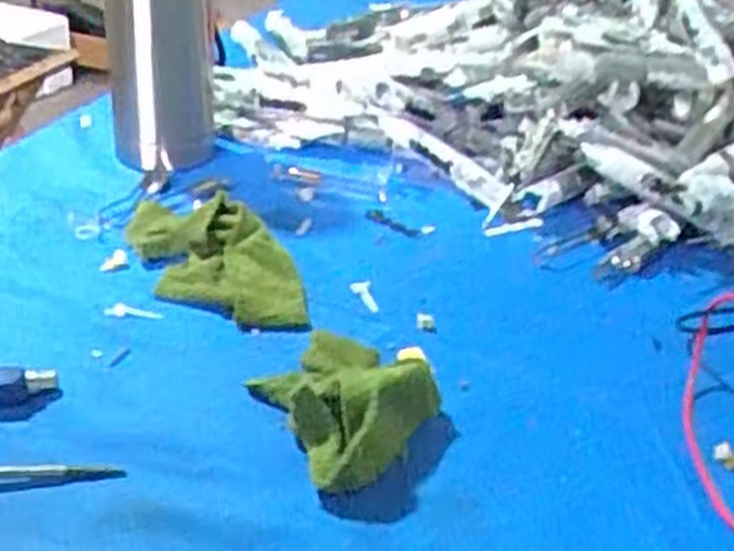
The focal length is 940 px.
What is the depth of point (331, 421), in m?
0.469
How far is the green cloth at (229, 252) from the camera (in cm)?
60.7
